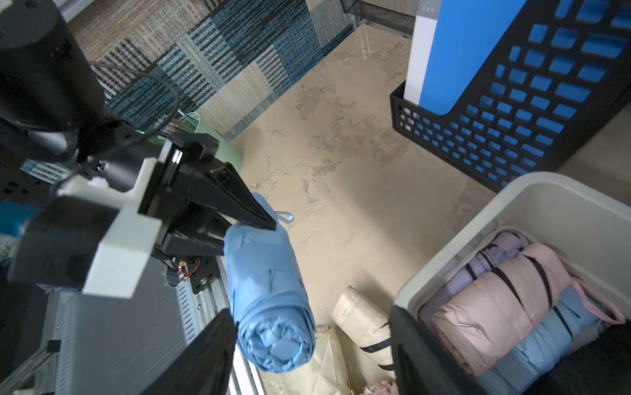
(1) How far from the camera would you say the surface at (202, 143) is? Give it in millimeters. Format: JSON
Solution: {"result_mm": 176}
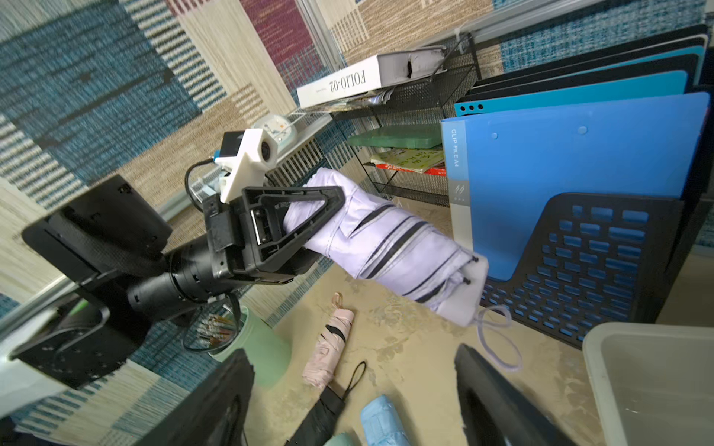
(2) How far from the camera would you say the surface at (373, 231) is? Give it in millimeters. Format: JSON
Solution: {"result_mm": 188}
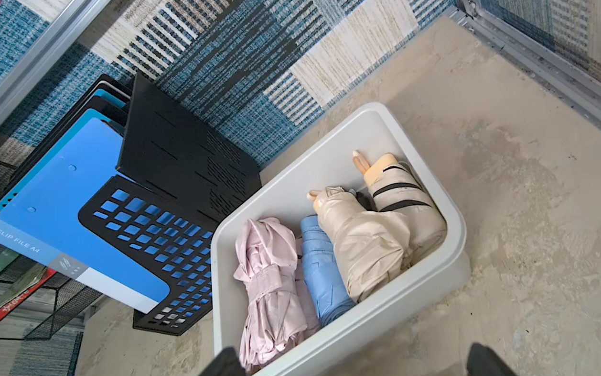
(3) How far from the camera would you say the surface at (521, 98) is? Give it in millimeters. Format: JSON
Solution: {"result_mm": 409}
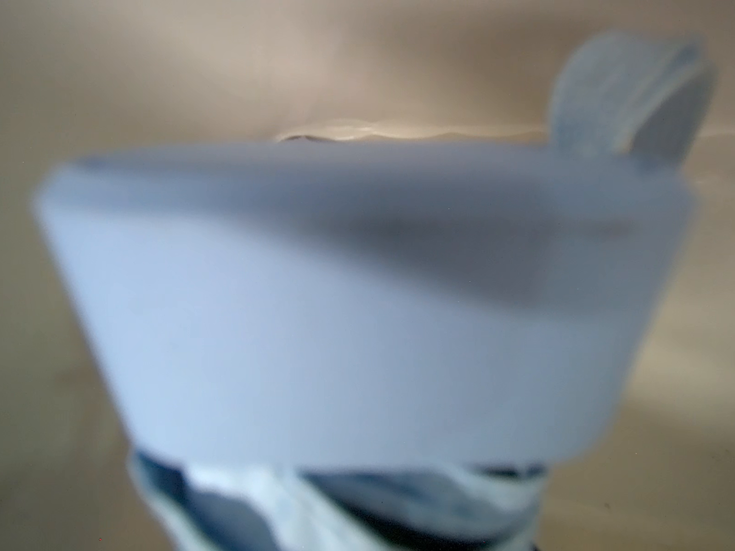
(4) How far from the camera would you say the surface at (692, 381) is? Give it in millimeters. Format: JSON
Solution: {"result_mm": 150}
